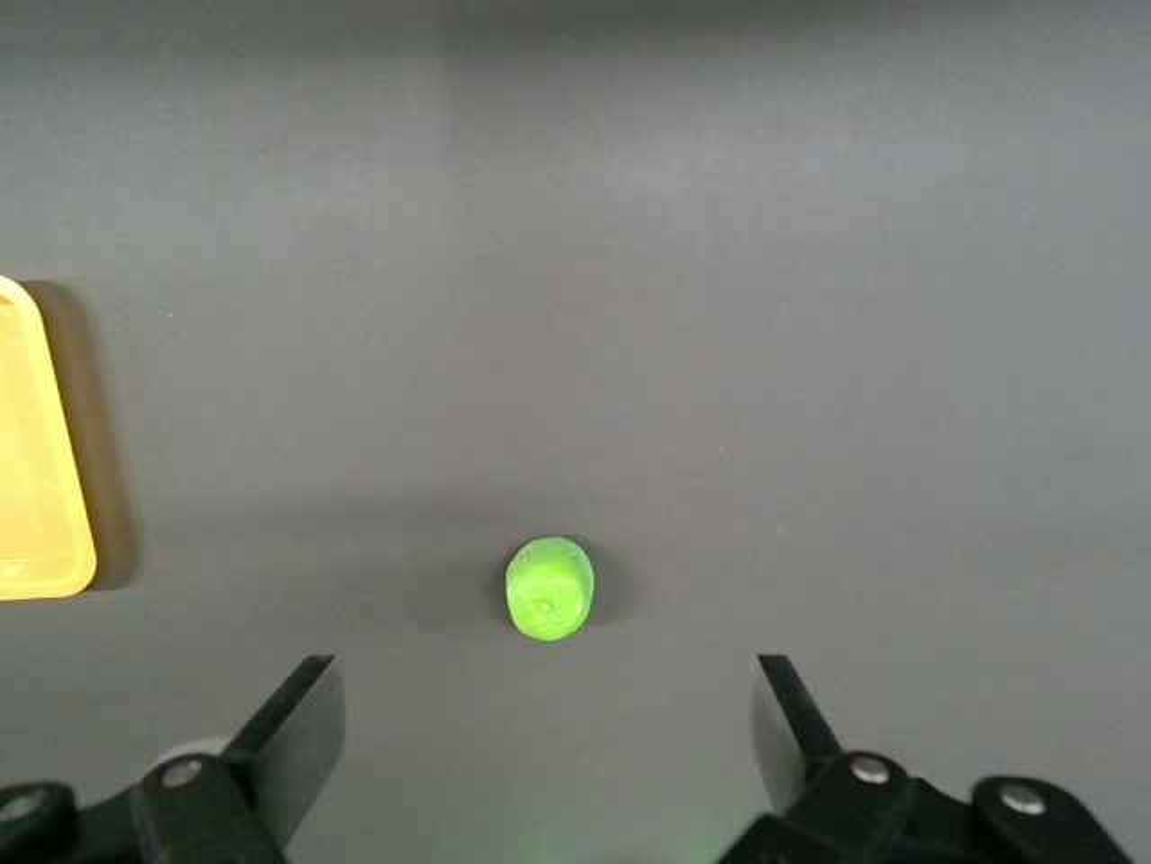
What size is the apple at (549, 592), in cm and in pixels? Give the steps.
Actual size ≈ 8.3 cm
Endpoints: (549, 537), (549, 641)
Apparent size = 641 - 537 = 104 px
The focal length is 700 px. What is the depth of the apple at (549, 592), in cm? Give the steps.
Depth = focal length * actual size / apparent size = 700 * 8.3 / 104 = 55.9 cm
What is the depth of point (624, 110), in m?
0.52
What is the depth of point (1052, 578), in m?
0.59
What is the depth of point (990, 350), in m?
0.55
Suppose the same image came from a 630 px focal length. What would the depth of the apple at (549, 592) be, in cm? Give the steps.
Depth = focal length * actual size / apparent size = 630 * 8.3 / 104 = 50.3 cm
